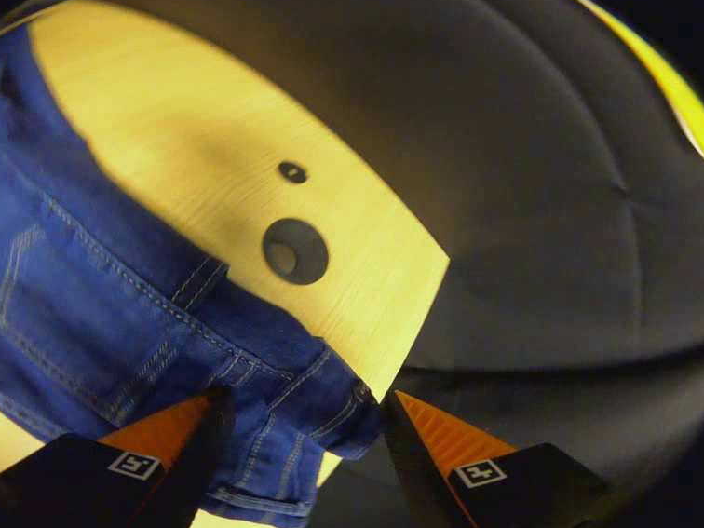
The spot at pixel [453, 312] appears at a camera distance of 36.7 cm.
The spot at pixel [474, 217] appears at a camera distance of 25.0 cm.
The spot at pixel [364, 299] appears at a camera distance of 25.5 cm.
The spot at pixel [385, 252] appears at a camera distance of 27.6 cm.
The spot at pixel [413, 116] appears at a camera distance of 20.0 cm.
